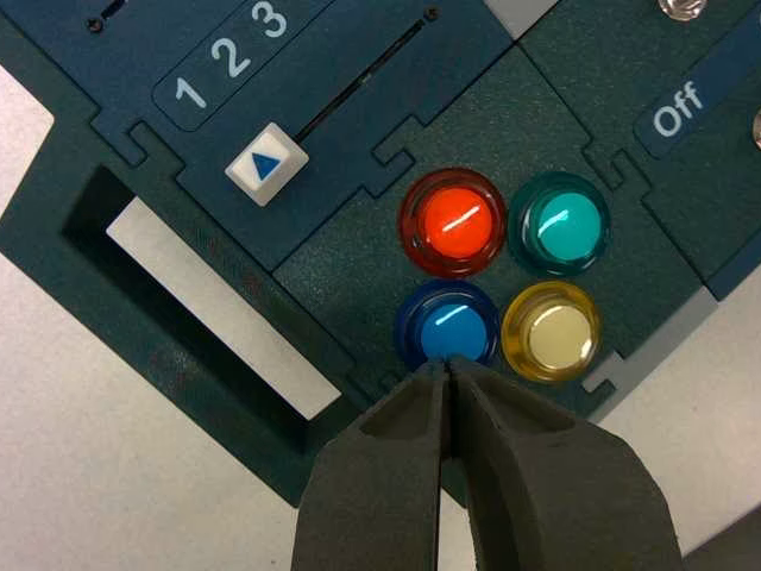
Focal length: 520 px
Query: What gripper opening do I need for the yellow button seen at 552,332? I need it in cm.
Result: 3.1 centimetres
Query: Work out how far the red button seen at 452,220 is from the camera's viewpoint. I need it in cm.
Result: 14.8 centimetres
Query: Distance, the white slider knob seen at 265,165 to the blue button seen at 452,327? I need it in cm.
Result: 6.9 centimetres
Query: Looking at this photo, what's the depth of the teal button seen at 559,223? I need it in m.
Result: 0.152 metres
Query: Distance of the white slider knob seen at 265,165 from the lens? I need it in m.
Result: 0.133 metres
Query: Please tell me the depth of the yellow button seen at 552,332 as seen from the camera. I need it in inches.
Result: 6.2 inches
